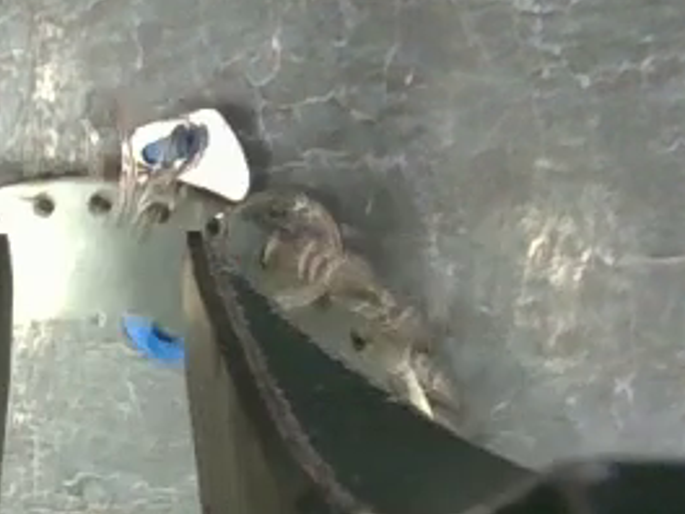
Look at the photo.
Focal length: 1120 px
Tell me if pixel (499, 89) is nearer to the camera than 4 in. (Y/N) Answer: N
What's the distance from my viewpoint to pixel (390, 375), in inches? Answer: 8.8 in
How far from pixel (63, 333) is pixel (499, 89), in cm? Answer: 10.1 cm
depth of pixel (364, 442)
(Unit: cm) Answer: 8.5 cm
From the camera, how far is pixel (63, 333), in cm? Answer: 23.2 cm
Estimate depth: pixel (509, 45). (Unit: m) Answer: 0.215 m
